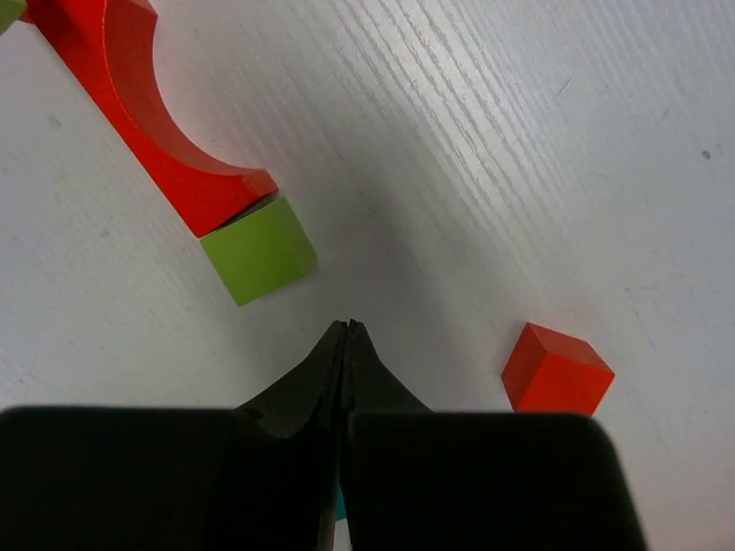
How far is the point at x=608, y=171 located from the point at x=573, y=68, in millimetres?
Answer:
35 millimetres
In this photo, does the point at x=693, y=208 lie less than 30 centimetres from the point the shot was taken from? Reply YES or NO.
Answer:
YES
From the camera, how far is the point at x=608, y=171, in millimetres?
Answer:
150 millimetres
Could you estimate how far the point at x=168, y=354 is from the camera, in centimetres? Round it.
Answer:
18 centimetres
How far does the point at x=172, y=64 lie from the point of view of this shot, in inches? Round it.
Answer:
6 inches
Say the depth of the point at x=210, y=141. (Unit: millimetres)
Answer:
156 millimetres
